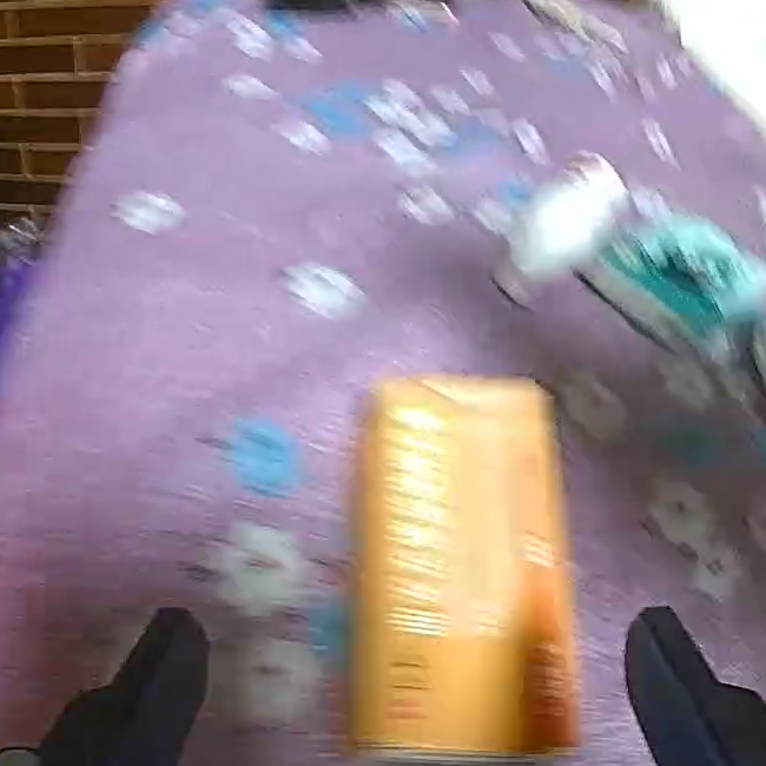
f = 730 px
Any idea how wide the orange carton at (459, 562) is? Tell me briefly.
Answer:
0.051 m
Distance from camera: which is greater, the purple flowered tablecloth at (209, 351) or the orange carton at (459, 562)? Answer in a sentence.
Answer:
The purple flowered tablecloth is the farther one.
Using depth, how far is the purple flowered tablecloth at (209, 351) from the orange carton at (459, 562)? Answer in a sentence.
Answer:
My estimate is 0.108 m.
